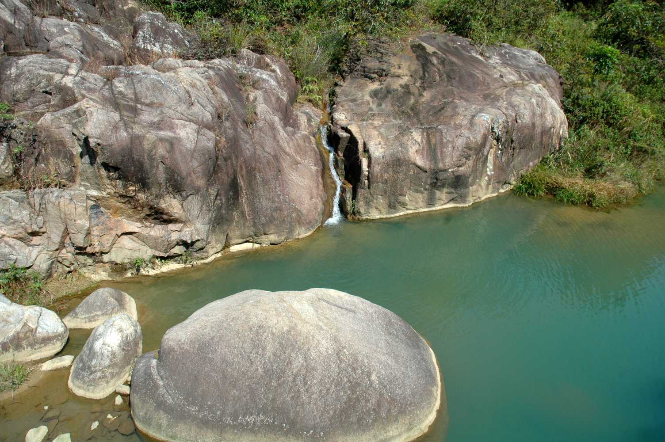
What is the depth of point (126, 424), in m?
4.977
